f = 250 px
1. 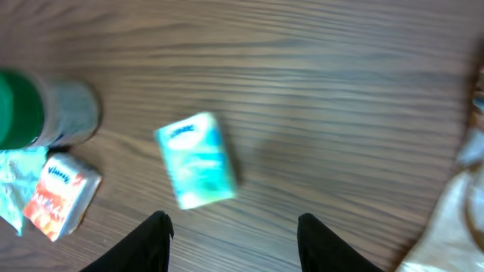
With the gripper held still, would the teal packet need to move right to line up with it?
Yes
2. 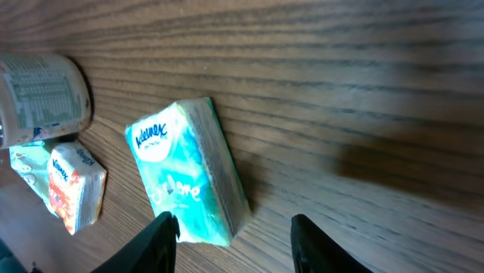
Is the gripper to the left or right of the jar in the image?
Right
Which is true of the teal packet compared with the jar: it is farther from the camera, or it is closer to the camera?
Closer
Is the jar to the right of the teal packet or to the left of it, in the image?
Left
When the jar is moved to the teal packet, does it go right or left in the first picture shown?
Right
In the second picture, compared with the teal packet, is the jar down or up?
Up
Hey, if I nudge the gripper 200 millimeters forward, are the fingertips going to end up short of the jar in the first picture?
No
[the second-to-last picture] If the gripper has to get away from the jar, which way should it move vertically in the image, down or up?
Down
